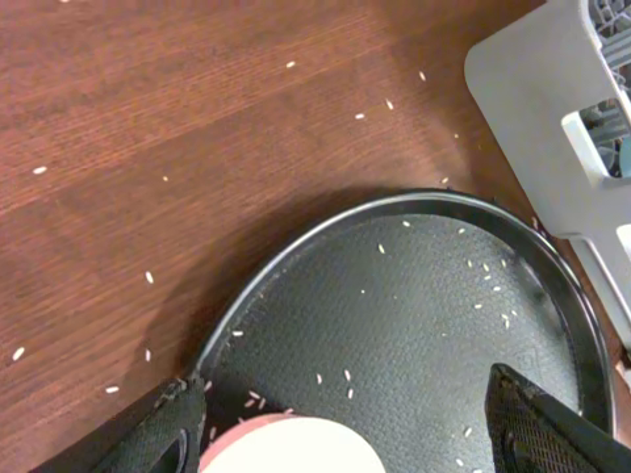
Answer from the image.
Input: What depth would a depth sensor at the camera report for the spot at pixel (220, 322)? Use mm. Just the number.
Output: 246
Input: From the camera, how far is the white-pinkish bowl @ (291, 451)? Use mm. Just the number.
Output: 225
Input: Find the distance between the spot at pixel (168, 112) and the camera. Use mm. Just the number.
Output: 262
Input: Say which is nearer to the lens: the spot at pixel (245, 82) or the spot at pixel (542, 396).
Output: spot at pixel (542, 396)
